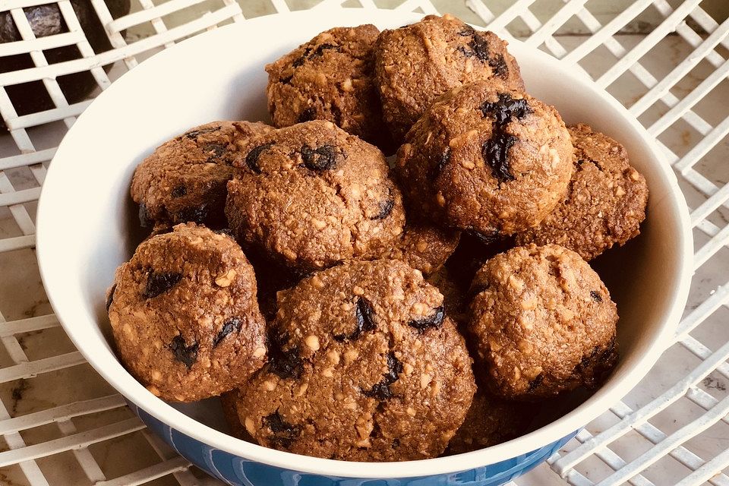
> Could you tell me how far apart the chocolate chip cookie near 361,369 and the bowl rim near 364,468 really are? Give it in cm. Answer in a sentence.
I get 2.8 centimetres.
> From the camera, how far is the chocolate chip cookie near 361,369? Give it in cm. Answer in a sentence.
It's roughly 31.5 centimetres from the lens.
> Say the depth of the stack of cookies. Give it in cm. Answer in a sentence.
The depth is 34.2 centimetres.
> How much distance separates the camera from the bowl rim? Give it in cm. Answer in a sentence.
The camera is 30.4 centimetres from the bowl rim.
